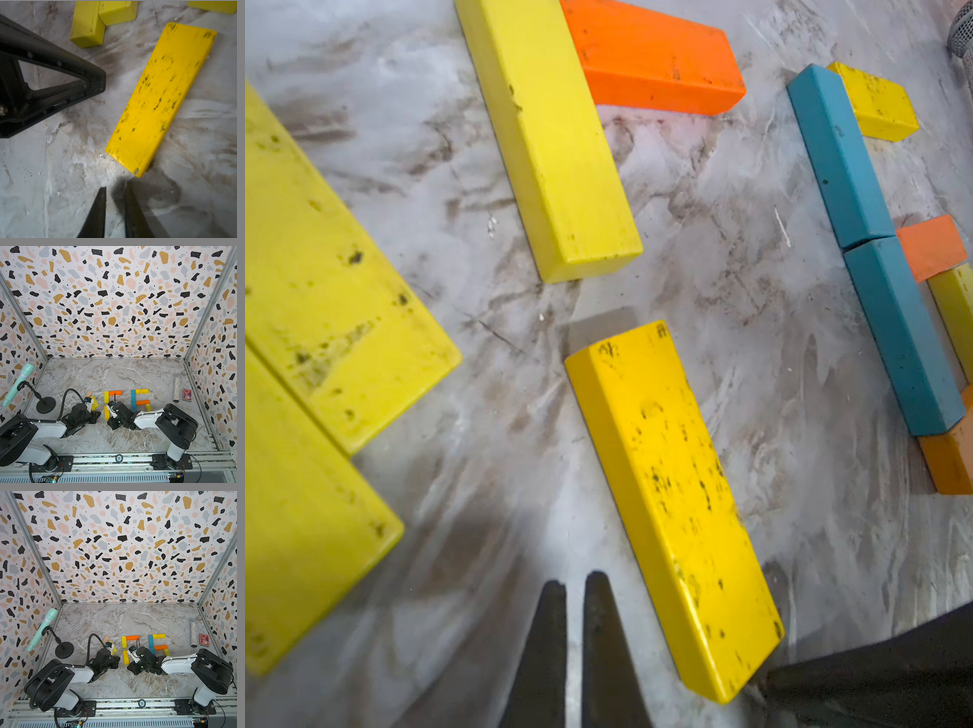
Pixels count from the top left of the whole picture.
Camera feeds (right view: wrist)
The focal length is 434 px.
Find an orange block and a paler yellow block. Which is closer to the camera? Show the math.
Orange block: at (653, 55), depth: about 15.4 cm
Paler yellow block: at (545, 115), depth: about 12.0 cm
Comparison: 12.0 < 15.4
Closer to the camera: paler yellow block
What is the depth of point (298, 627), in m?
0.07
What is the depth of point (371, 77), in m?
0.11
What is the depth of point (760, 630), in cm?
11.6
